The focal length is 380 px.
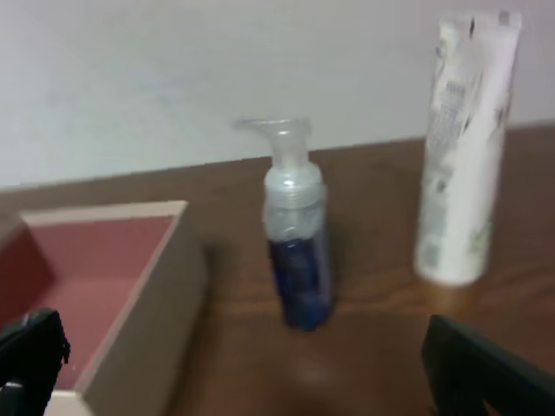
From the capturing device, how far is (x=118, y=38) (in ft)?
1.73

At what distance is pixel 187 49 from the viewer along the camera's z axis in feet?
1.74

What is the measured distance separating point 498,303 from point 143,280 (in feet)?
0.88

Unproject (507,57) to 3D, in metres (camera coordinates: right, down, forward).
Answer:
(0.122, -0.081, 0.212)

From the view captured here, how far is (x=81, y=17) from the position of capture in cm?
51.5

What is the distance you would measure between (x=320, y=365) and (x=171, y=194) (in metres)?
0.36

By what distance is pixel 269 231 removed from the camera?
272 mm

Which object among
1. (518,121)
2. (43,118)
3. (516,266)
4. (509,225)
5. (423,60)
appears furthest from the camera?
(43,118)

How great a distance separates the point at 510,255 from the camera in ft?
1.16

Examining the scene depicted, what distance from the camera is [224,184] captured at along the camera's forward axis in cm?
55.4

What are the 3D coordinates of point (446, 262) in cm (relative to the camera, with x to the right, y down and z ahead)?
(12.5, 4.1, 29.3)

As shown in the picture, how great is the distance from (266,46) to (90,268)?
37.1 cm

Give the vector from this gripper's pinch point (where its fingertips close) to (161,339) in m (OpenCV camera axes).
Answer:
(-0.075, 0.061, 0.172)

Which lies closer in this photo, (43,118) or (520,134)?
(520,134)

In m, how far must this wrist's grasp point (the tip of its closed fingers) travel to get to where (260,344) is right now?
0.22

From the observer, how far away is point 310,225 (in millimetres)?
264

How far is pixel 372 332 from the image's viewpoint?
0.980 feet

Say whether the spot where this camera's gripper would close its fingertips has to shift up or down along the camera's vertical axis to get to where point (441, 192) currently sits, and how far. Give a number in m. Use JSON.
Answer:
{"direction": "up", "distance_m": 0.045}

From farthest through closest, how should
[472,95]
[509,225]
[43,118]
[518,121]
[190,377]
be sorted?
1. [43,118]
2. [518,121]
3. [509,225]
4. [190,377]
5. [472,95]

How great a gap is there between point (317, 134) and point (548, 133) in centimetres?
30.9

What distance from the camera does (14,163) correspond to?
659 mm

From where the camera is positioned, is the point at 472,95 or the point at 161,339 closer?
the point at 472,95

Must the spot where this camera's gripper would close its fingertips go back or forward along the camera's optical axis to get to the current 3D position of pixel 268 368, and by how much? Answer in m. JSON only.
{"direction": "forward", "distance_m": 0.187}

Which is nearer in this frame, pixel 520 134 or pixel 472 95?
pixel 472 95

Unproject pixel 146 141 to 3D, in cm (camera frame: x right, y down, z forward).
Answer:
(-22.2, -11.2, 61.4)

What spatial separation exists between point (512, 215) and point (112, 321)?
1.335 feet

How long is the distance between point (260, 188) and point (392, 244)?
20.4 centimetres
